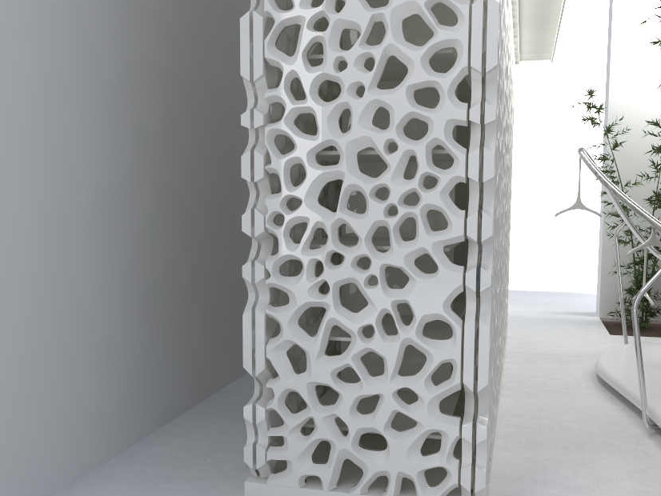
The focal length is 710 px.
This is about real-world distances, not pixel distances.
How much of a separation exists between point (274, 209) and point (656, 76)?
7463mm

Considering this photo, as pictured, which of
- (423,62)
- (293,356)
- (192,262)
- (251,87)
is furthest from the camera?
(192,262)

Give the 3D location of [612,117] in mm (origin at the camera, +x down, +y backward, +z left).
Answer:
(-1722, -9371, -3717)

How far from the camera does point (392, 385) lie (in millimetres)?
3497

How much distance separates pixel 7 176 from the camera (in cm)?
344

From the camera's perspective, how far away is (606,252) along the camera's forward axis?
31.2ft

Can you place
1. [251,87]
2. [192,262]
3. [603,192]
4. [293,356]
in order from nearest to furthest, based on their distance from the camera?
1. [251,87]
2. [293,356]
3. [192,262]
4. [603,192]

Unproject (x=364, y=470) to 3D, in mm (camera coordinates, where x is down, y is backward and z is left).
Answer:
(1138, -3601, -174)

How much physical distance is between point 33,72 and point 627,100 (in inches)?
311

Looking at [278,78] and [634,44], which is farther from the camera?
[634,44]

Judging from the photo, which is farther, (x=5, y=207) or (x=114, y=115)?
(x=114, y=115)

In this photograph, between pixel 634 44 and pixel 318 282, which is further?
pixel 634 44

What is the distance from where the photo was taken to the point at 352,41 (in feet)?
14.4

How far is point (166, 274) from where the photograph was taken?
497 centimetres

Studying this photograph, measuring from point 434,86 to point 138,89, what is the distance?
211 cm

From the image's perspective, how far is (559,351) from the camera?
7427 mm

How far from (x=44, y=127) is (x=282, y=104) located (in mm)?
1247

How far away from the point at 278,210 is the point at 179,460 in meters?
1.79

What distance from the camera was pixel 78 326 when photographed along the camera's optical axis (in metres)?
4.00

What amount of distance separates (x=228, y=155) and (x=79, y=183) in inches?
82.7

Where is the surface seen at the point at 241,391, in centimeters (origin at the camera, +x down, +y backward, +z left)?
(119, -587, 74)

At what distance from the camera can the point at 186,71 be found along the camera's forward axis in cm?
523

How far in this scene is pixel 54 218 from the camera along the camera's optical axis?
3.79 m
